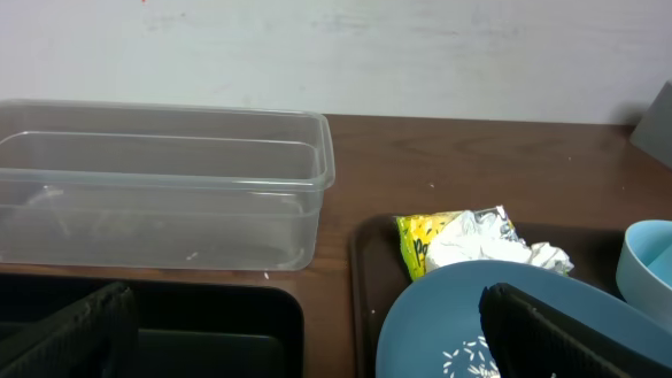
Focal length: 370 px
Find the gripper displacement, left-right and up-down in the camera view, that aligns it with the large blue bowl at <432, 326>. Roughly is fine. Answer in a sentence.
To point right at the large blue bowl at <432, 326>, I need to shift 87 mm right and 137 mm down.
Going 80 mm along the direction the fingers point: short of the large blue bowl at <432, 326> still?
Yes.
